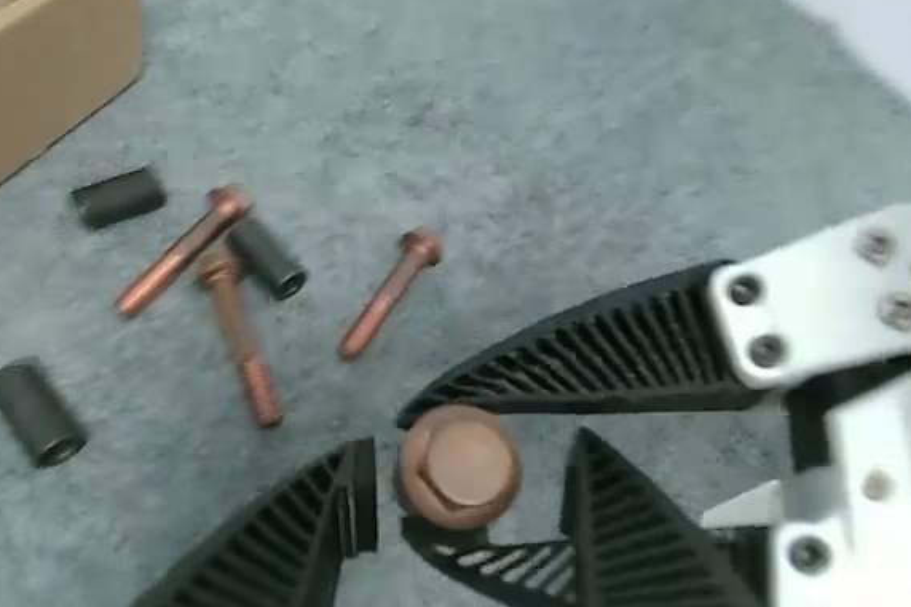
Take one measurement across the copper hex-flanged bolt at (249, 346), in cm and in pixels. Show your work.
True span ≈ 7.6 cm
Opposite edges: (210, 250), (280, 422)
Span in pixels = √((280 − 210)² + (422 − 250)²) = 186 px
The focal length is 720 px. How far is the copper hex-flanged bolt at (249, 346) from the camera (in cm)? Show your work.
Distance = focal length × true span ÷ span in pixels = 720 × 7.6 ÷ 186 = 29.4 cm
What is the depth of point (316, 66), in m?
0.388
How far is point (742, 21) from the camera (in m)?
0.554
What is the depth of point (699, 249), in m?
0.402
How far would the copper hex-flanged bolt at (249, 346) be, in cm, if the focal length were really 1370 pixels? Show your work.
Distance = focal length × true span ÷ span in pixels = 1370 × 7.6 ÷ 186 = 56.0 cm
